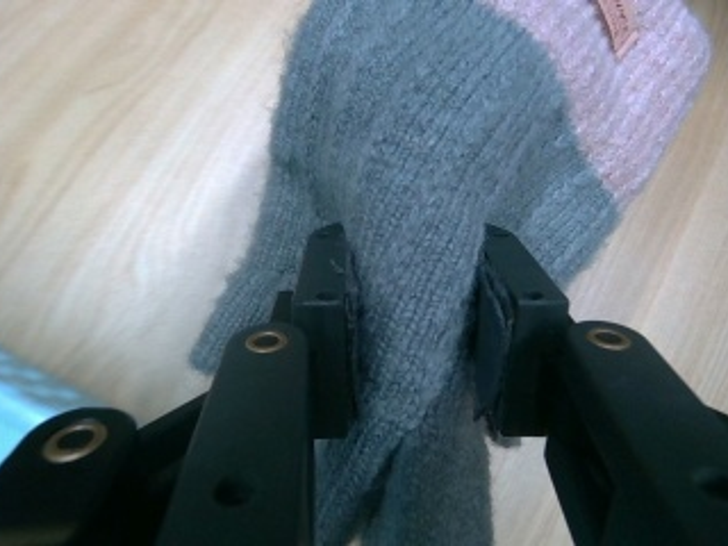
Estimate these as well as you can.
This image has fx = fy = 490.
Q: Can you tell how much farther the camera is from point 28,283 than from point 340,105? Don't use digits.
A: Four inches
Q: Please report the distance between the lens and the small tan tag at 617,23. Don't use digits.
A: Five inches
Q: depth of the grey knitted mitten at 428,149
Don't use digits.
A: Four inches
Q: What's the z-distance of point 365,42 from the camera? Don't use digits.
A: Four inches
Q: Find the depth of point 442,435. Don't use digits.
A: Four inches
